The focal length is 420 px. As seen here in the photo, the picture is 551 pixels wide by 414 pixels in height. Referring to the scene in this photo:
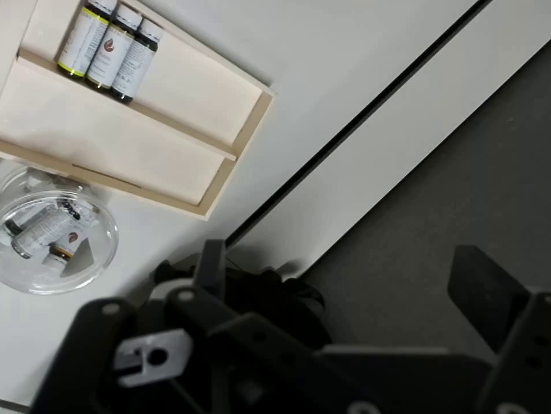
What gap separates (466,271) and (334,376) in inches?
3.65

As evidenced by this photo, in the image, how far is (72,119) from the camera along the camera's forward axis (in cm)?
41.5

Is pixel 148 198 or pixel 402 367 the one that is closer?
pixel 402 367

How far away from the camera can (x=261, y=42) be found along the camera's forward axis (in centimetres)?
47.6

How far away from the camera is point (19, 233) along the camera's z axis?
393mm

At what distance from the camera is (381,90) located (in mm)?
598

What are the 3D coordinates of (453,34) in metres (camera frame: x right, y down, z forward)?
(0.253, -0.246, 0.613)

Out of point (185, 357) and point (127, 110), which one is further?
point (127, 110)

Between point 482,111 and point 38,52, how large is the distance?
660 millimetres

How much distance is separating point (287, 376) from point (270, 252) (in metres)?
0.570

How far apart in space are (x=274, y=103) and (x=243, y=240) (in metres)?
0.201

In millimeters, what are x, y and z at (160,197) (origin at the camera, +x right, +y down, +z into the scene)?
(-137, -11, 498)

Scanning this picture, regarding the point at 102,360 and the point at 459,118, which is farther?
the point at 459,118

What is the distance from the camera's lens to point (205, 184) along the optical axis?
52.7 cm

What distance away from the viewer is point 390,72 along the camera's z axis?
58.9 centimetres

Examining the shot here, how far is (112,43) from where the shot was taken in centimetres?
38.2

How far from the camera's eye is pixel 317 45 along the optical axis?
1.680ft
